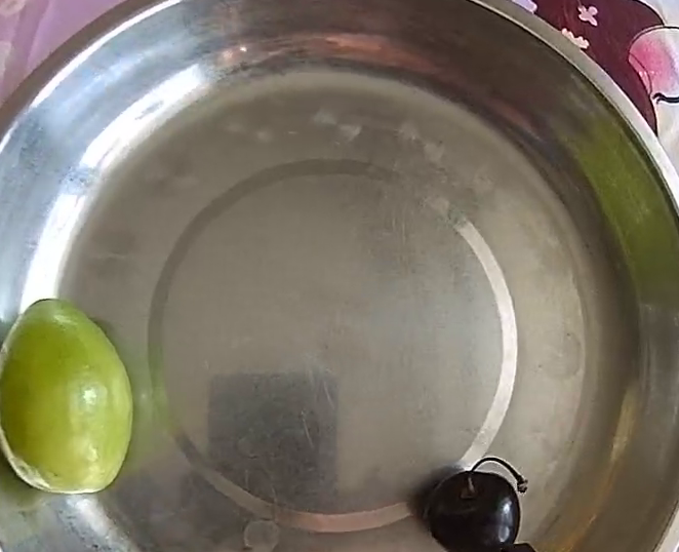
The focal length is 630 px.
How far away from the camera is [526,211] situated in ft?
0.675

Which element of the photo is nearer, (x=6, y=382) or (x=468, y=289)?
(x=6, y=382)

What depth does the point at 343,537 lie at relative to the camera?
176mm

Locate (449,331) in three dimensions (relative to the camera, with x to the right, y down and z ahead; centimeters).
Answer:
(3.5, 1.7, 19.5)

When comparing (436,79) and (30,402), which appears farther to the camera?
(436,79)

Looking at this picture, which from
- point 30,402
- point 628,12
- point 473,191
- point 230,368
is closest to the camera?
point 30,402

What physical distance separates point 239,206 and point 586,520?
0.148m

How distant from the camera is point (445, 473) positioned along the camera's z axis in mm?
185

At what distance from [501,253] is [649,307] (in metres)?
0.053

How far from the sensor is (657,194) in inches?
7.18

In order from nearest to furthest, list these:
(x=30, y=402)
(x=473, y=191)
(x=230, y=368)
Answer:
(x=30, y=402)
(x=230, y=368)
(x=473, y=191)

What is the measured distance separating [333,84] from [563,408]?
12.9 centimetres

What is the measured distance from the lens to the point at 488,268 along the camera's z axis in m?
0.201

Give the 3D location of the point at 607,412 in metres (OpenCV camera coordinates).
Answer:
(0.090, 0.041, 0.191)

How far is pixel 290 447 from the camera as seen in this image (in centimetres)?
18.1

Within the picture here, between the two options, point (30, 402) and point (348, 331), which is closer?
point (30, 402)

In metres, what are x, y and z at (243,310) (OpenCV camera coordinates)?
(-0.029, 0.010, 0.188)

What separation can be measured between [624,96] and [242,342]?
14.6cm

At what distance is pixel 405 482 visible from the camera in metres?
0.183

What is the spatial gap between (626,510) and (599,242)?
0.281 ft

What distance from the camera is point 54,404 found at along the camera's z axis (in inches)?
5.66

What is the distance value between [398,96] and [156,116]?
0.080 metres

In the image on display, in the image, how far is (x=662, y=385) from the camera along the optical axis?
18.2 cm
